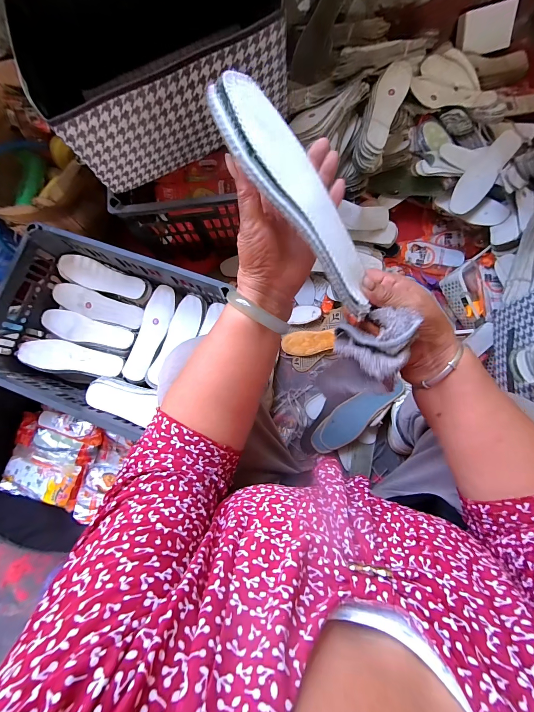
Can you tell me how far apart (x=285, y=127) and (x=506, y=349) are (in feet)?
2.07

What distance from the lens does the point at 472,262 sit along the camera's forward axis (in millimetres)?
745

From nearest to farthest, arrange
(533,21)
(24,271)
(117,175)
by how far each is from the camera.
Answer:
(117,175) → (24,271) → (533,21)

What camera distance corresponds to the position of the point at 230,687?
147mm

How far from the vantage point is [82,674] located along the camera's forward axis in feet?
0.45

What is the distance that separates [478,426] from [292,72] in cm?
100.7

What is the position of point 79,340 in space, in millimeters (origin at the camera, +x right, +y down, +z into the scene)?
(-453, -37, 712)

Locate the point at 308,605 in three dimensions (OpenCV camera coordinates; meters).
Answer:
(0.027, 0.160, 0.188)

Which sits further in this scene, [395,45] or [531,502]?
[395,45]

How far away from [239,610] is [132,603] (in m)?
0.06

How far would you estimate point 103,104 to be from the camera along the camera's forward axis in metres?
0.47

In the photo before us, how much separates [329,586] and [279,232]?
11.38 inches

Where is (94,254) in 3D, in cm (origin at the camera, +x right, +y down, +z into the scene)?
(-40.1, -23.6, 68.3)

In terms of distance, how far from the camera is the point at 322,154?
0.29 metres

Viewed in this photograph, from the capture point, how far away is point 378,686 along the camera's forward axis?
0.15 metres

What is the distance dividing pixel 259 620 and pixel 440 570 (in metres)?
0.14

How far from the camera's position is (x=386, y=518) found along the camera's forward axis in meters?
0.27

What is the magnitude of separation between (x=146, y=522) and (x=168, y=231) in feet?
2.32

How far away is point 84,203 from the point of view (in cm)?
69.4

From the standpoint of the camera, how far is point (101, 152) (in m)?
0.53

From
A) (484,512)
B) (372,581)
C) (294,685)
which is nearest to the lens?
(294,685)

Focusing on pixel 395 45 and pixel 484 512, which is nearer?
pixel 484 512

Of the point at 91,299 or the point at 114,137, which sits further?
the point at 91,299
